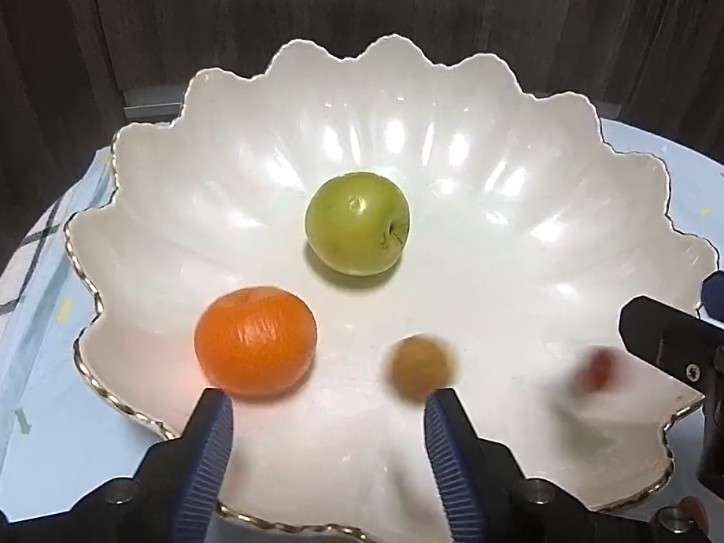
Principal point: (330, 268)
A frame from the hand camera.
If the camera's axes are x forward, y right, z down, what are the coordinates of the mandarin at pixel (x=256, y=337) relative to the camera, in inches? Answer: (6.7, -1.0, 0.8)
